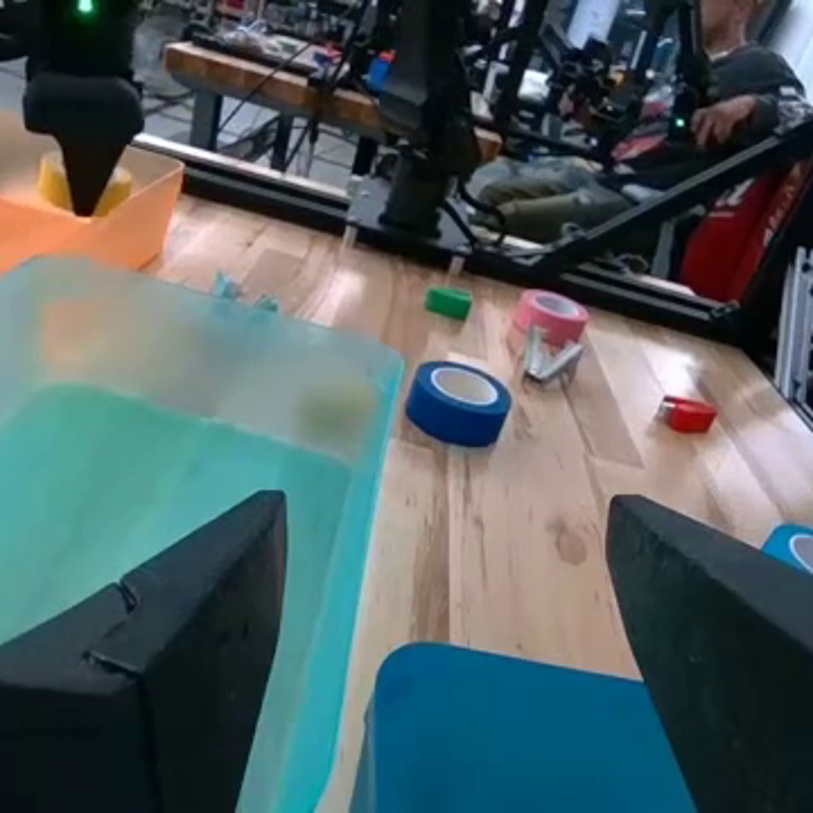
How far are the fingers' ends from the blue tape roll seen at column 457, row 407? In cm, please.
30.4 cm.
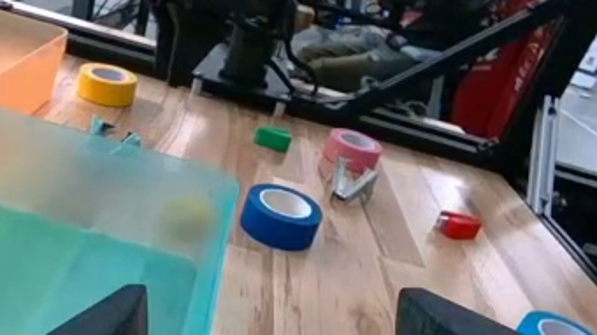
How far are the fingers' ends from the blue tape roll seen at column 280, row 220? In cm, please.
30.2 cm.
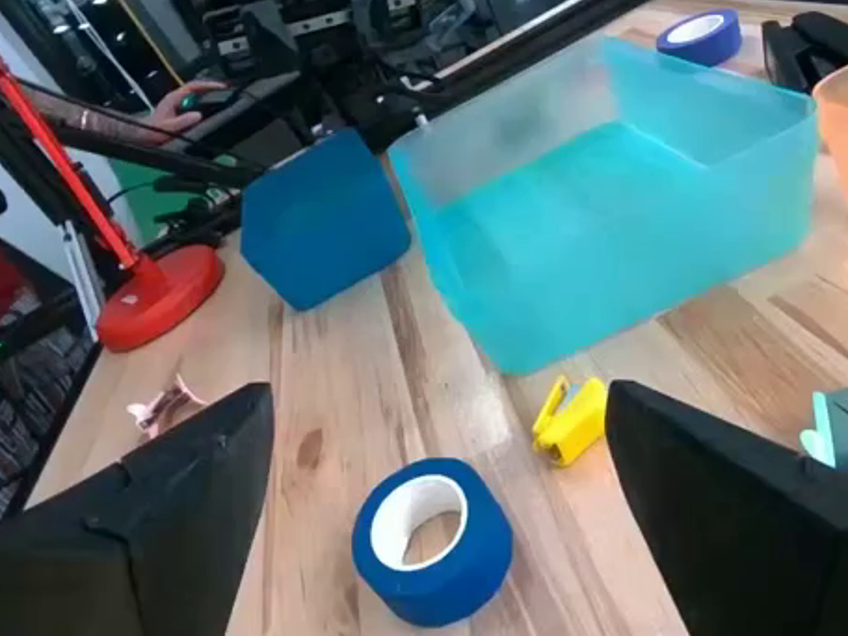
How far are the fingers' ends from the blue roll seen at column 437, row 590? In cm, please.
14.6 cm.
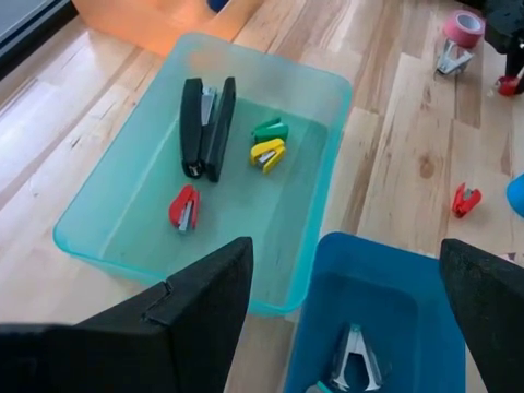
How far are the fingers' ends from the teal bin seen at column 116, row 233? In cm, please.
28.7 cm.
